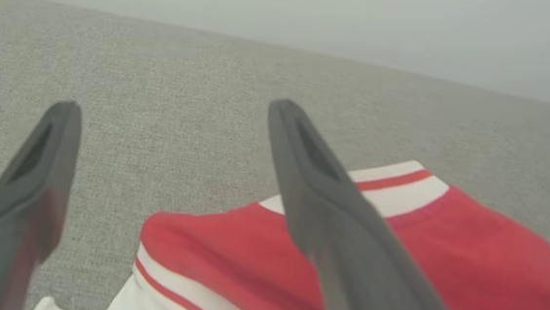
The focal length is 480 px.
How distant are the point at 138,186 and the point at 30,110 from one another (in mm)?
98

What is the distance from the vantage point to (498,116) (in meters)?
0.487

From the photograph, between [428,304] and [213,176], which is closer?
[428,304]

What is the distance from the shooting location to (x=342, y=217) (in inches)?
3.12

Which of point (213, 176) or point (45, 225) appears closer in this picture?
point (45, 225)

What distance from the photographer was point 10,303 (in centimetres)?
6.5

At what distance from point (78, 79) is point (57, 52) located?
0.147 feet

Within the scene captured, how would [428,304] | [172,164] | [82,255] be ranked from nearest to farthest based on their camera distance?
[428,304] → [82,255] → [172,164]

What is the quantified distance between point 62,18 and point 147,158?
0.219 m

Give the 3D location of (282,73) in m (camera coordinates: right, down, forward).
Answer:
(0.006, -0.074, 0.437)

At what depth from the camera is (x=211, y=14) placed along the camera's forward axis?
2.062 feet

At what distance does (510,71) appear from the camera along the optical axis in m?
0.729

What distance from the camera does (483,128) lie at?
1.495 ft

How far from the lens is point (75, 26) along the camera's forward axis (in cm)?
41.5

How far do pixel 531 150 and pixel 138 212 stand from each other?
1.135 ft

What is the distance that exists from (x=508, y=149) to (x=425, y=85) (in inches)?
3.96

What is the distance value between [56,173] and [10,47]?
0.337m

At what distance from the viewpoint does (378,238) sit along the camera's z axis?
0.250ft

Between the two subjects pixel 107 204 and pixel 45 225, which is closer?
pixel 45 225

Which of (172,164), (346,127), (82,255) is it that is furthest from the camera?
(346,127)

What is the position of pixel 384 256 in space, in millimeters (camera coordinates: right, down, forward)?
(15, 14, 74)

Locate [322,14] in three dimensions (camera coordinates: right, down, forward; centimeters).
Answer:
(6.3, -19.0, 64.3)

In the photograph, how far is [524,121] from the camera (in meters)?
0.493
